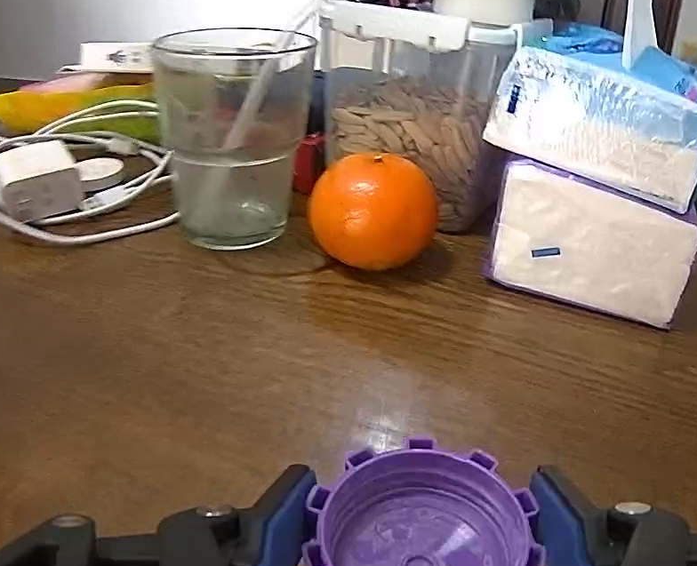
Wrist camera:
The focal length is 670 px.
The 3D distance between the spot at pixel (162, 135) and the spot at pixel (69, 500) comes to 7.8 inches.
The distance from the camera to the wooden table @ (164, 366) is 10.4 inches.
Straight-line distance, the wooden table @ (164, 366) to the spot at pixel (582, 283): 7.8 inches.
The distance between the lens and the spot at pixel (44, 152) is 15.1 inches.
